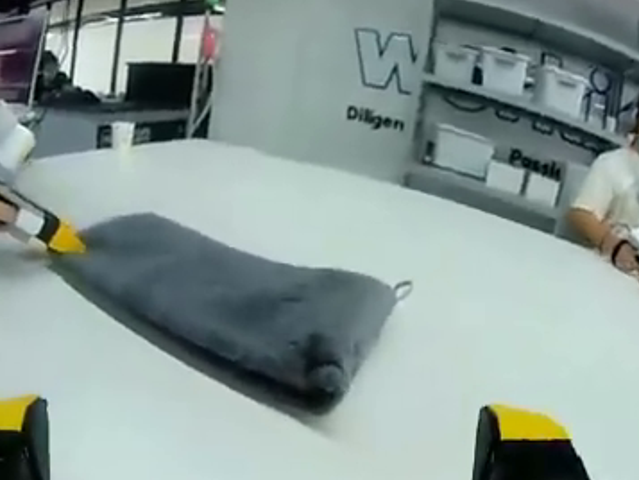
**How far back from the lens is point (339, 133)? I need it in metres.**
2.93 m.

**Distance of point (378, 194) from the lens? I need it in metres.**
1.05 m.

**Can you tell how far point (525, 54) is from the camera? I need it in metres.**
2.27 m.

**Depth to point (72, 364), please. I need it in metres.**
0.24 m.

